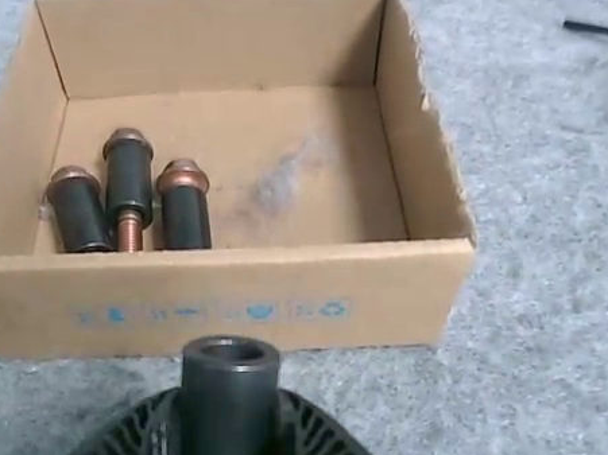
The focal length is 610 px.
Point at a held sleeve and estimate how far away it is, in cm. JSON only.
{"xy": [228, 438], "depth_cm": 11.7}
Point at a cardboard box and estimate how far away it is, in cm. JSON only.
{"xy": [216, 303], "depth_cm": 18.3}
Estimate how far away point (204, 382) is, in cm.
11.6
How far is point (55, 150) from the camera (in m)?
0.269
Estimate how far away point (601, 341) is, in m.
0.207
